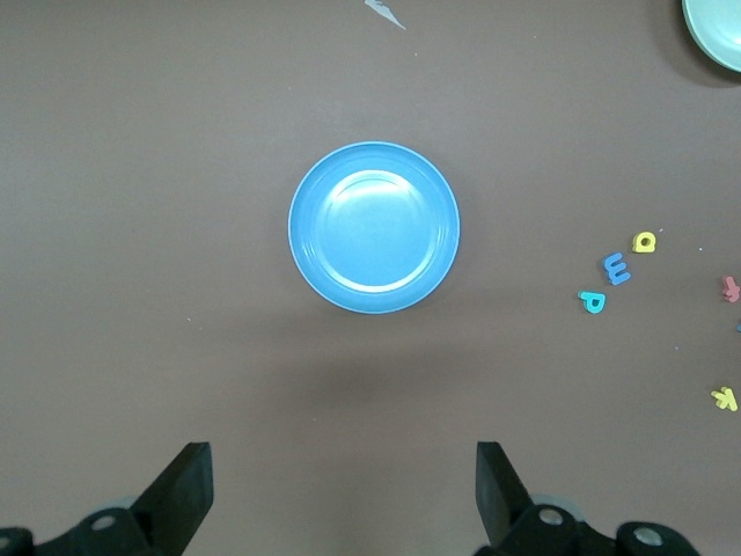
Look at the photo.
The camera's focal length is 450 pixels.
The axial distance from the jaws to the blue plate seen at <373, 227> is 15 in.
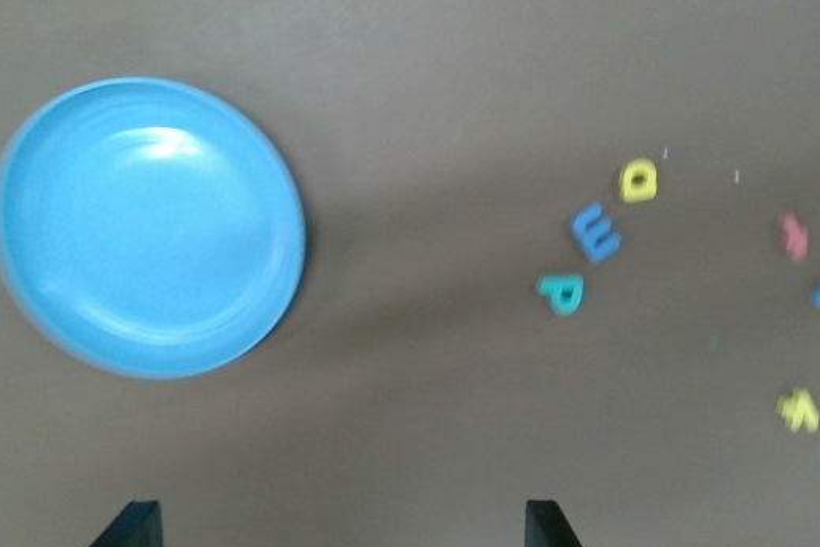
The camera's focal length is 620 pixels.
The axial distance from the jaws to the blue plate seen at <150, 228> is 10 in.
